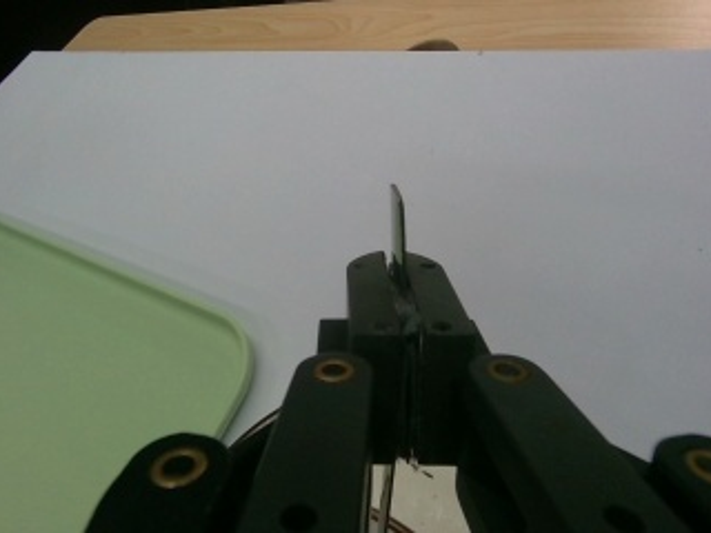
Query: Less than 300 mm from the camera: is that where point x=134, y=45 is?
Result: no
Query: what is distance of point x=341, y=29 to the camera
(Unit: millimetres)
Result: 429
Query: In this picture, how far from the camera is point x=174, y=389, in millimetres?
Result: 255
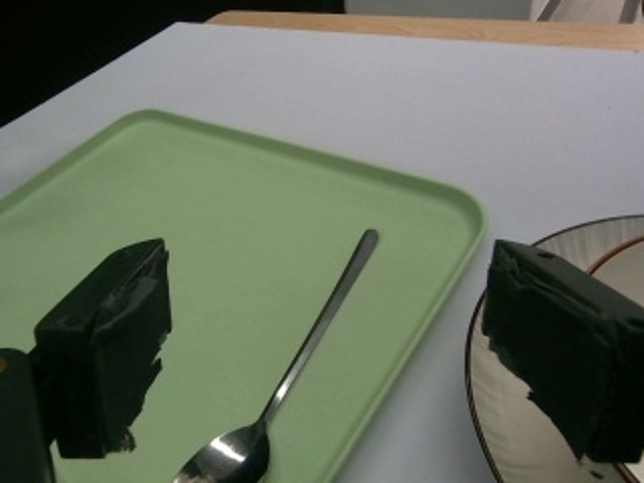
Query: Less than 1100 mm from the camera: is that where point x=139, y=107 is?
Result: yes
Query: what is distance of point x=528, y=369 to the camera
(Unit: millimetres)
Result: 85
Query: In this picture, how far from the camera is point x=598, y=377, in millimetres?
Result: 69
